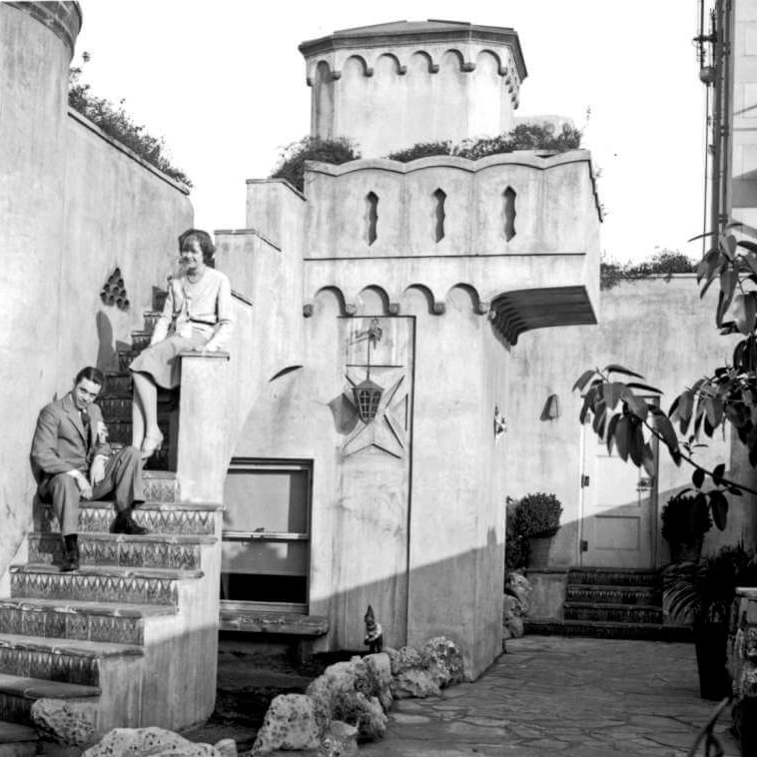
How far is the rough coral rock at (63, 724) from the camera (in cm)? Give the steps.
Endpoints: (31, 719), (96, 719)
Physical span ≈ 38.4 cm
Apparent span = 96 - 31 = 65 px
Focal length ≈ 1370 px
Distance = focal length * physical span / apparent span = 1370 * 38.4 / 65 = 809.4 cm
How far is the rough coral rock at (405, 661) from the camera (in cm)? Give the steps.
Endpoints: (390, 663), (425, 655)
Physical span ≈ 31.3 cm
Apparent span = sqrt((425 - 390)^2 + (663 - 655)^2) = 36 px
Distance = focal length * physical span / apparent span = 1370 * 31.3 / 36 = 1191.1 cm
